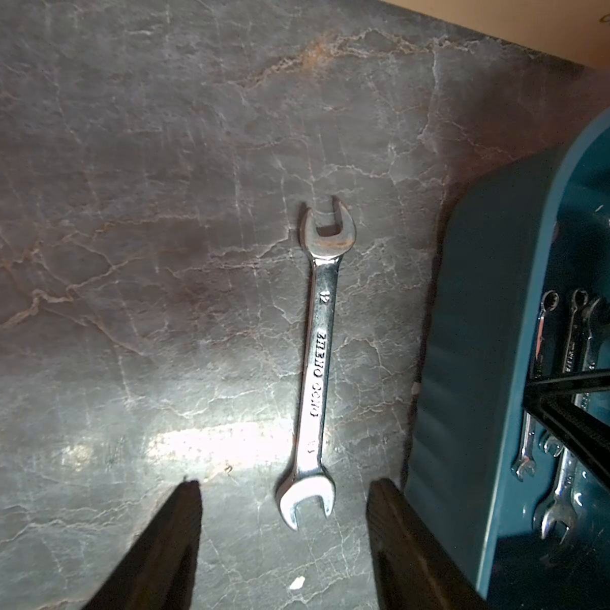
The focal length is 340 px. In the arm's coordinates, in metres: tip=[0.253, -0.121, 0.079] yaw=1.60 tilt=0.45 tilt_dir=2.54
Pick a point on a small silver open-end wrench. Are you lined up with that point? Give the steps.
Small silver open-end wrench: at (581, 295)
Going straight down, the gripper lands at: (244, 400)
Error right in the picture ~ 0.204 m
Error up in the picture ~ 0.040 m
Picture right, in the arm's axes = (cos(yaw), sin(yaw)) = (cos(1.60), sin(1.60)) = (-0.029, 1.000)
Picture up, in the arm's axes = (-sin(yaw), cos(yaw)) = (-1.000, -0.029)
Move = error right * picture right + error up * picture up = 0.204 * (-0.029, 1.000) + 0.040 * (-1.000, -0.029) = (-0.046, 0.203) m
Goal = tip + move = (0.253, -0.121) + (-0.046, 0.203) = (0.207, 0.082) m
Length of the move = sqrt((-0.046)**2 + 0.203**2) = 0.208 m
Lined up (within 0.02 m)? 0.208 >= 0.02, so no
